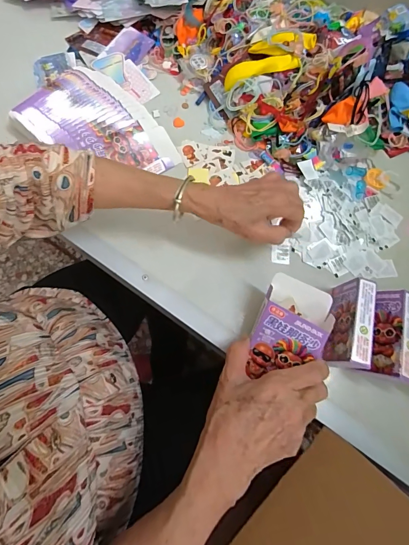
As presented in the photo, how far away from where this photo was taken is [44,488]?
0.272 metres

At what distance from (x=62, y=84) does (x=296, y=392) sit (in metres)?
0.494

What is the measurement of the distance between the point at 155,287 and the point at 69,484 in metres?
0.200

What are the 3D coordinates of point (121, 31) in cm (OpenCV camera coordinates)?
(-14.8, -42.9, 48.9)

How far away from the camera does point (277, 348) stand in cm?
36.3

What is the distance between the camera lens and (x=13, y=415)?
0.255 meters

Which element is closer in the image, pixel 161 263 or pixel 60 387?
pixel 60 387

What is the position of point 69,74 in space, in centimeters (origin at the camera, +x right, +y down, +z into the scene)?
(-20.6, -30.3, 42.7)

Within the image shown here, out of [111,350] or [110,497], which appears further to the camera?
[111,350]

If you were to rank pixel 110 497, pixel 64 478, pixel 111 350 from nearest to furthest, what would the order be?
pixel 64 478 → pixel 110 497 → pixel 111 350

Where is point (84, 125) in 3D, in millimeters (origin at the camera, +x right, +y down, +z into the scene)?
(-171, -212, 416)

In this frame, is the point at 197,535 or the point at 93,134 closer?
the point at 197,535

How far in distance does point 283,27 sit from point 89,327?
1.718ft

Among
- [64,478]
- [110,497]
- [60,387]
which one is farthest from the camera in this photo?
[110,497]

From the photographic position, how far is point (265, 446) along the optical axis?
308 millimetres

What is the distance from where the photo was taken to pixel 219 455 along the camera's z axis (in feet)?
0.973

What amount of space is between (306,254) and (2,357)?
0.359 meters

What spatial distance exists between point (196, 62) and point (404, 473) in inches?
23.70

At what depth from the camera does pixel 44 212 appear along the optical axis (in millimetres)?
330

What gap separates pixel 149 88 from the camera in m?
0.485

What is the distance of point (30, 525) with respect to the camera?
0.254 meters

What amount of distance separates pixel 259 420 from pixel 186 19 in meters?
0.580

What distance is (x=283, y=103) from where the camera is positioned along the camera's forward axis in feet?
1.463
